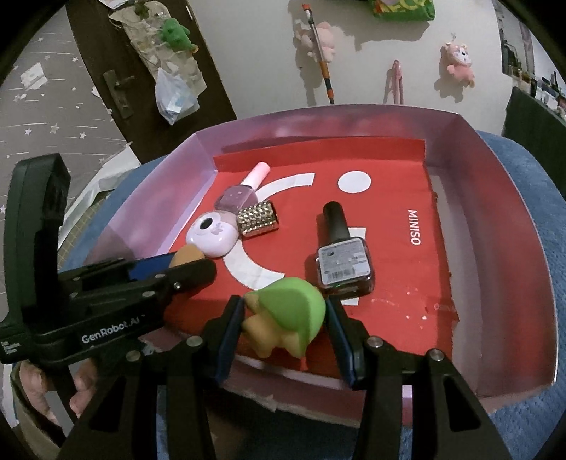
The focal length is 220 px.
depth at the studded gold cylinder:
0.174 metres.
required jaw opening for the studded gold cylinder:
0.034 metres.
